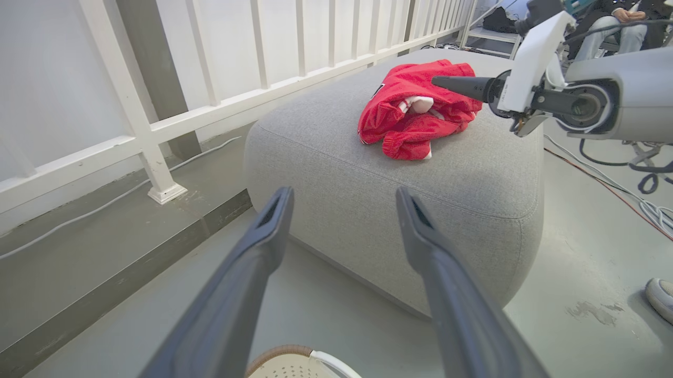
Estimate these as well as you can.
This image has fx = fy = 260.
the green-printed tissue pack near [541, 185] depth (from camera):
Not found
